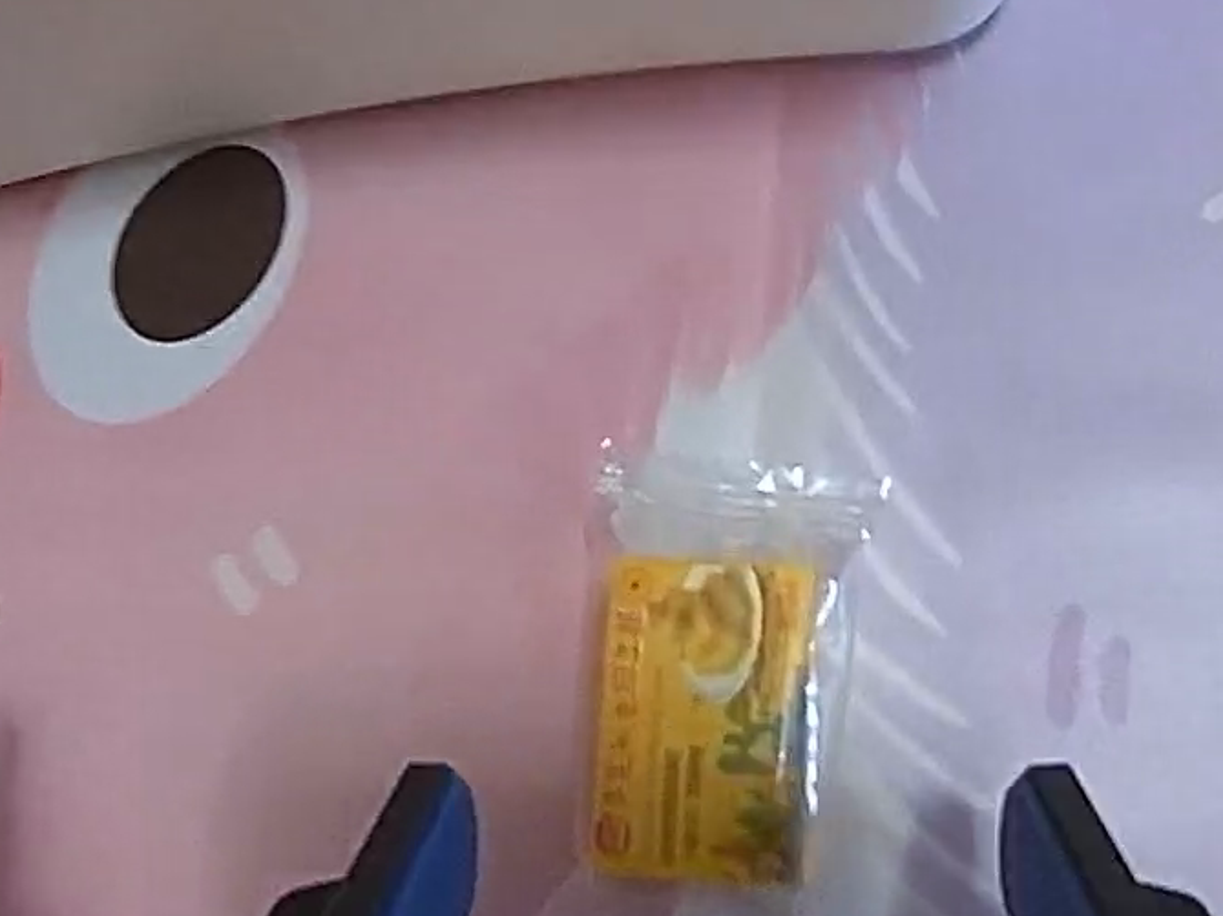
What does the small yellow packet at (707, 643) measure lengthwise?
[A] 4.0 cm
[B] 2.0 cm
A

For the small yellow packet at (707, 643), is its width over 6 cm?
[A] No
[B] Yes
A

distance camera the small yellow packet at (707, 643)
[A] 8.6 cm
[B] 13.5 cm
B

